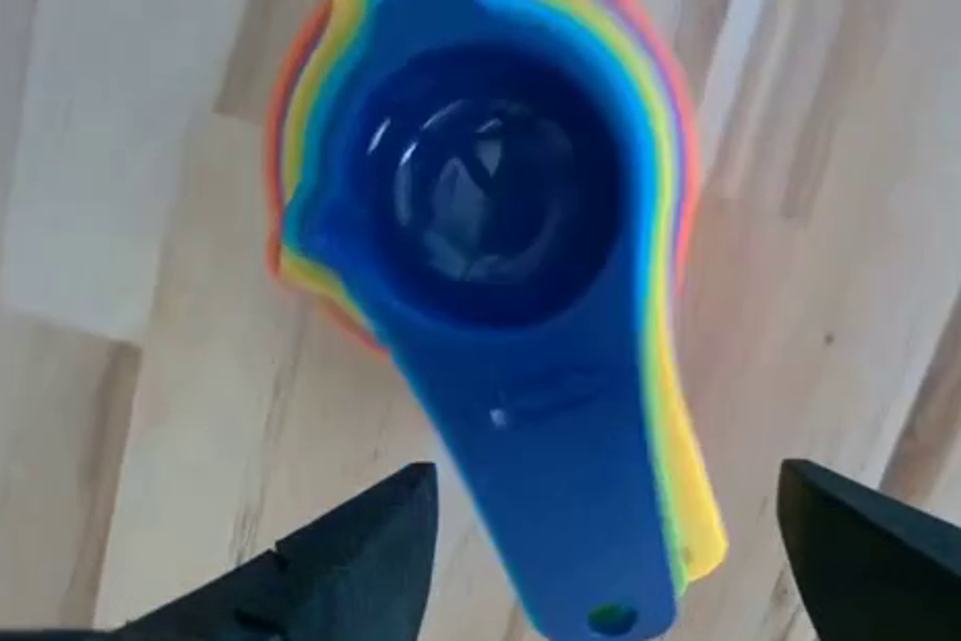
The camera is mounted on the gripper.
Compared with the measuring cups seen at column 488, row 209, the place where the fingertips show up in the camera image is lower.
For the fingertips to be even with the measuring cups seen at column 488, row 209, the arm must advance 2.7 centimeters.
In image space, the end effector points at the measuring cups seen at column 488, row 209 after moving up.
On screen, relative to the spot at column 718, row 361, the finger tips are lower.
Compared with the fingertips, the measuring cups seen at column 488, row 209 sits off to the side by 2.2 centimeters left.
